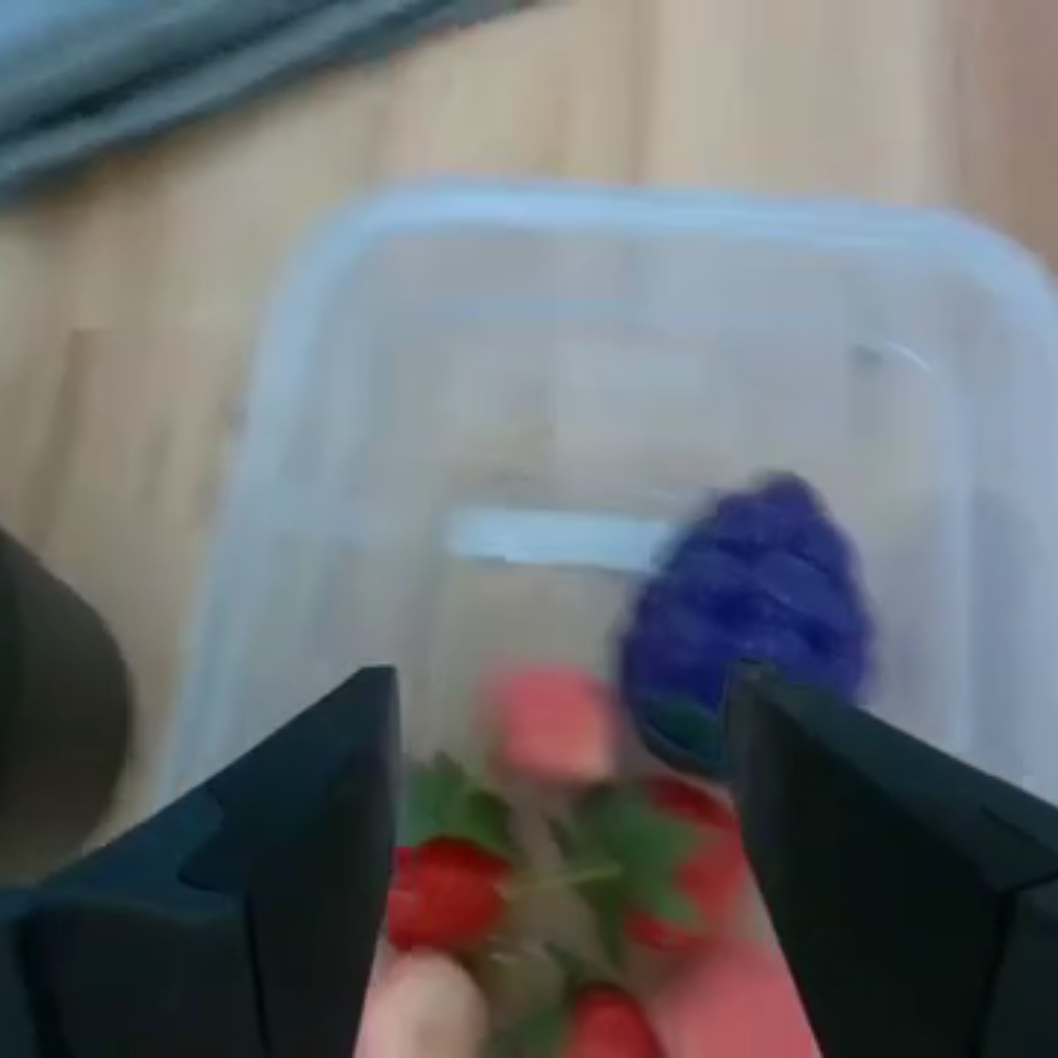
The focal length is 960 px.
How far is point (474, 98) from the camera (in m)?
0.260
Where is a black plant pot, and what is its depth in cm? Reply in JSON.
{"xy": [19, 753], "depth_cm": 16.1}
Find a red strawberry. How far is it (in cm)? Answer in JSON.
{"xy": [442, 897], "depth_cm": 17.7}
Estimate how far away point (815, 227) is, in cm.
14.5
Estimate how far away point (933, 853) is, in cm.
6.4
